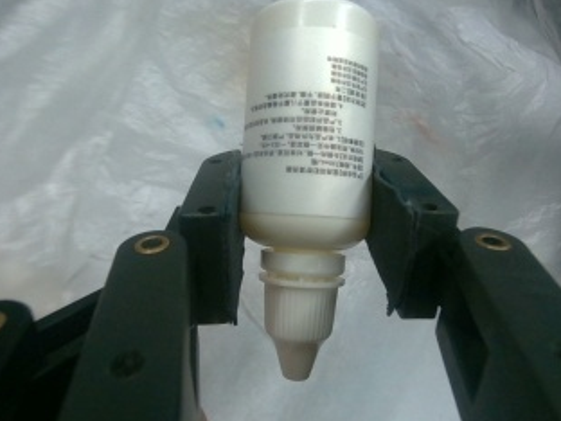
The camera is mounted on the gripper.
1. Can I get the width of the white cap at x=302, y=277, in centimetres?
1.7 cm, roughly.
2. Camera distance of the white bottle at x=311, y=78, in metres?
I'd estimate 0.095 m.
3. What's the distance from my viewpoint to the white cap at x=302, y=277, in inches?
The camera is 3.7 in from the white cap at x=302, y=277.
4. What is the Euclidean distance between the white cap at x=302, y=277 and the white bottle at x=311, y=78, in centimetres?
Around 4.9 cm, point to point.
